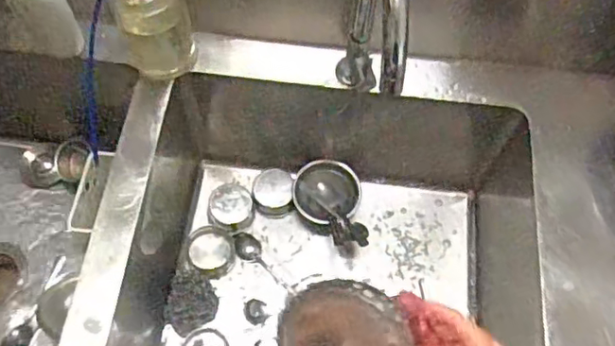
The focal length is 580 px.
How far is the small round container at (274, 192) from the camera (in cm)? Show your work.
Endpoints: (272, 168), (272, 216)
Physical size ≈ 8.4 cm
Size in pixels = 216 - 168 = 48 px
Distance = focal length * physical size / size in pixels = 580 * 8.4 / 48 = 101.5 cm
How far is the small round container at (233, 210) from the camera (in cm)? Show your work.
Endpoints: (231, 183), (231, 231)
Physical size ≈ 8.3 cm
Size in pixels = 231 - 183 = 48 px
Distance = focal length * physical size / size in pixels = 580 * 8.3 / 48 = 100.3 cm
